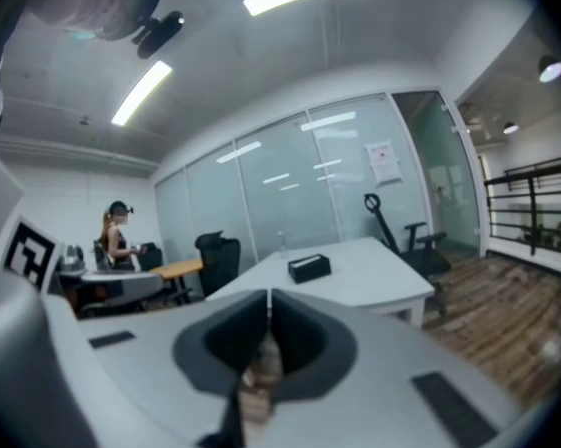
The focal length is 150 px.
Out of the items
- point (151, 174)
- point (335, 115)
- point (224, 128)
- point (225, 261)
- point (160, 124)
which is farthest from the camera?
point (151, 174)

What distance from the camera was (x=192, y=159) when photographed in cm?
228.0

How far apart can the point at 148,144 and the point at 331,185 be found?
4234 mm

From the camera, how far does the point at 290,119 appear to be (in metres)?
1.735

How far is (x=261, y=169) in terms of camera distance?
6.255ft

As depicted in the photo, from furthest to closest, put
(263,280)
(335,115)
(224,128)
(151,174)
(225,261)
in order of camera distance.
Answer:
(151,174) → (224,128) → (335,115) → (225,261) → (263,280)

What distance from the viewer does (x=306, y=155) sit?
5.635 ft

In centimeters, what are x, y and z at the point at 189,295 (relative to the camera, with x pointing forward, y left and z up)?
(248.1, 174.9, -142.1)

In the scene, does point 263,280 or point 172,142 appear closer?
point 263,280

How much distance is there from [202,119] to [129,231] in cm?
269.3

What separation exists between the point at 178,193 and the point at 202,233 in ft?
3.264

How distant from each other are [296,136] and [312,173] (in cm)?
53.6

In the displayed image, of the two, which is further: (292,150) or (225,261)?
(292,150)

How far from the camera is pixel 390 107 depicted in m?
1.343

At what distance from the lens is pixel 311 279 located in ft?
2.458

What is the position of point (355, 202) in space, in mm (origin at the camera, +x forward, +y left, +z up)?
(1596, -843, 235)

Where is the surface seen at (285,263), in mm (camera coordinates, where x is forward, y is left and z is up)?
(1137, -40, -304)

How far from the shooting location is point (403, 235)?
1.452 metres

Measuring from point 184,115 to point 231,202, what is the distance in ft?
7.285

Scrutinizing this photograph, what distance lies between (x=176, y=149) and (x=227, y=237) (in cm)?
221.4

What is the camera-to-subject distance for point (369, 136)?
58.06 inches

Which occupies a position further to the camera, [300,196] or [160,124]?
[160,124]

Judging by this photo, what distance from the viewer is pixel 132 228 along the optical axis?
228.5cm
